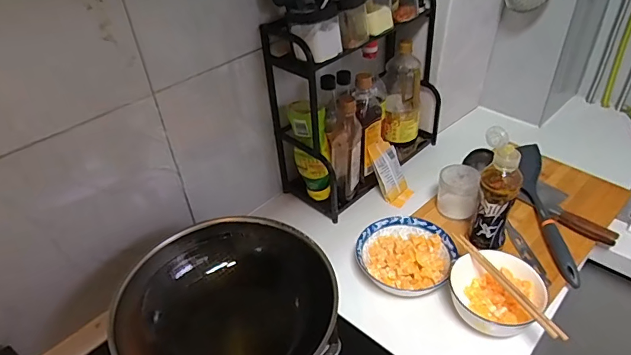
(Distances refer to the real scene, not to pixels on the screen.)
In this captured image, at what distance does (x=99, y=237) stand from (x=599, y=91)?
4.298 feet

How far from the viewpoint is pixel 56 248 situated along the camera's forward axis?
681 millimetres

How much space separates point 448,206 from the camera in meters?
0.93

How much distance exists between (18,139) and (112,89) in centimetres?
13.6

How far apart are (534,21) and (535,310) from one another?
68.9cm

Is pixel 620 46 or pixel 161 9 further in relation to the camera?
pixel 620 46

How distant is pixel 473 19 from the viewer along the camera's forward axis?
1.06 m

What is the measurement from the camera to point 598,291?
3.214 ft

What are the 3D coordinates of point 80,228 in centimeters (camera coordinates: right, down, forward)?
(-36.5, 8.0, 69.9)

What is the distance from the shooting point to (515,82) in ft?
3.79

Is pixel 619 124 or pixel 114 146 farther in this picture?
pixel 619 124

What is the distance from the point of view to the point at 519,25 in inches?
41.18

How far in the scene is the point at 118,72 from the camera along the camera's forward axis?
2.119ft

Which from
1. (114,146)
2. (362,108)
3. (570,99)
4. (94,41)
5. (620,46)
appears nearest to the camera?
(94,41)

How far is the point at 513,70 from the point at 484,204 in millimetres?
542

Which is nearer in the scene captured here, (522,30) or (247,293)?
(247,293)

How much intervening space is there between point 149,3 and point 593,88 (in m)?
1.19

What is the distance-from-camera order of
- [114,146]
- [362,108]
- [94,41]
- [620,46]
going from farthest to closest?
[620,46] > [362,108] > [114,146] > [94,41]

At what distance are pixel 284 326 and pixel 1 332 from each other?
1.362ft

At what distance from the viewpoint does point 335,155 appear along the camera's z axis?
2.983 ft

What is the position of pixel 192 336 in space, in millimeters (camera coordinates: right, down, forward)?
(-183, 238, 661)

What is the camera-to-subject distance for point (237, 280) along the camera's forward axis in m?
0.69

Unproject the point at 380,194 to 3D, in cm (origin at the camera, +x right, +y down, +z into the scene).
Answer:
(14.8, 4.0, 99.6)
